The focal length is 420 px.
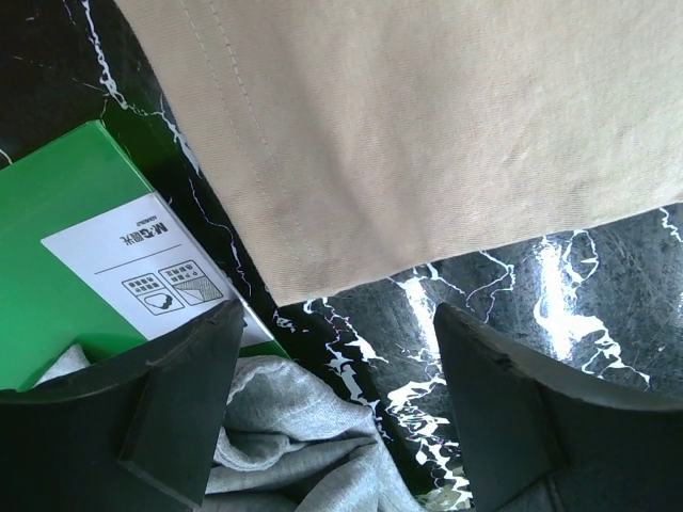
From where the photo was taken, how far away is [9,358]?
192 mm

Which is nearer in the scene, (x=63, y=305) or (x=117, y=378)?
(x=117, y=378)

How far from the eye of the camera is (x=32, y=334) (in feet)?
0.585

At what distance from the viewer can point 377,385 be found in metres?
0.201

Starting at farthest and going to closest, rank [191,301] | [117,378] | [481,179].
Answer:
1. [191,301]
2. [481,179]
3. [117,378]

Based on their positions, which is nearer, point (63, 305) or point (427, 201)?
point (427, 201)

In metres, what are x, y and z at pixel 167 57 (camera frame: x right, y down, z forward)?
(-0.047, -0.054, 0.110)

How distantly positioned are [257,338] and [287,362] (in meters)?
0.015

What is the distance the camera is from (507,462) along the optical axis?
0.090m

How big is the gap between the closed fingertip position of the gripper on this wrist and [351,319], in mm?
25

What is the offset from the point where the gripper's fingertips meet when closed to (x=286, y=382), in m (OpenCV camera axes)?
(-0.020, 0.028, 0.012)

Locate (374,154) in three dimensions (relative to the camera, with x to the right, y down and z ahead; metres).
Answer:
(0.009, -0.032, 0.125)

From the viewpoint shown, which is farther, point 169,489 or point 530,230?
point 530,230

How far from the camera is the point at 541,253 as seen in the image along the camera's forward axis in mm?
147

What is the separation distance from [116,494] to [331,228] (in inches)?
3.75

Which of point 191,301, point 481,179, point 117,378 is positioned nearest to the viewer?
point 117,378

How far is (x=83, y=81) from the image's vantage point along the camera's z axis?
0.381 ft

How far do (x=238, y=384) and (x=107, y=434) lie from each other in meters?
0.095

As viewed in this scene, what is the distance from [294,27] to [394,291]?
0.098 meters

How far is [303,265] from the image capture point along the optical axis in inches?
5.95

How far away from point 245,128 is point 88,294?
9.3 cm

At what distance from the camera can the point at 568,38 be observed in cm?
10.4

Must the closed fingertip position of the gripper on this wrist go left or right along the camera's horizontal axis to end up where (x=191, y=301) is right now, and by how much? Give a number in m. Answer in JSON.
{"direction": "left", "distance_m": 0.053}

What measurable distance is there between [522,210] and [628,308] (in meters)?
0.070

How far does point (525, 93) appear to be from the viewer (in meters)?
0.112

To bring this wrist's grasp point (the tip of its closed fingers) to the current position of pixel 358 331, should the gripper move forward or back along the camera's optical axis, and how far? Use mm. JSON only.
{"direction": "forward", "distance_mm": 28}

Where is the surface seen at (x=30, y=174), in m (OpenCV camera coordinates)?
(-0.096, -0.026, 0.126)
